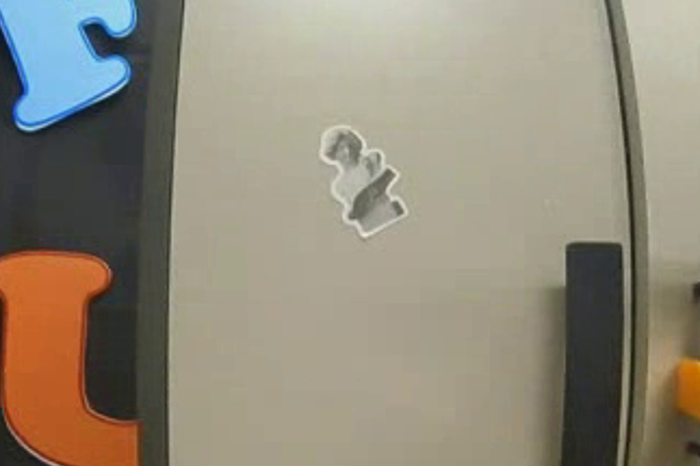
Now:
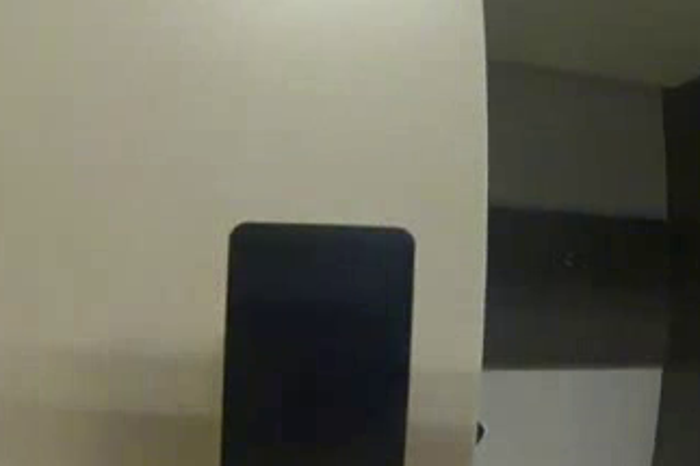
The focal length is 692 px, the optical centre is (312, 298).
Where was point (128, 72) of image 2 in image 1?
[498, 180]
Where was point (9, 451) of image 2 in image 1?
[458, 343]
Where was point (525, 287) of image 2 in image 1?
hidden
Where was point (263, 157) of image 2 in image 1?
[555, 217]
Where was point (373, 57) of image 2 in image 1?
[592, 173]
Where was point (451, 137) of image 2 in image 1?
[624, 206]
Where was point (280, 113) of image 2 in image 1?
[560, 198]
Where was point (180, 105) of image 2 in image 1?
[521, 195]
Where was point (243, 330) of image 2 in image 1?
[576, 282]
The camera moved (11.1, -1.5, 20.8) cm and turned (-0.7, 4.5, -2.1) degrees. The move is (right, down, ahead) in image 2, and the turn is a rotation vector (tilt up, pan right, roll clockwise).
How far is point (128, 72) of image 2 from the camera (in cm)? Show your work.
Same point in image 1: (498, 180)
Lens distortion: too large to triangulate
Estimated depth ~ 14.0 cm
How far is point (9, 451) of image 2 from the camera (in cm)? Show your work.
Same point in image 1: (458, 343)
Lens distortion: too large to triangulate
Estimated depth ~ 13.8 cm
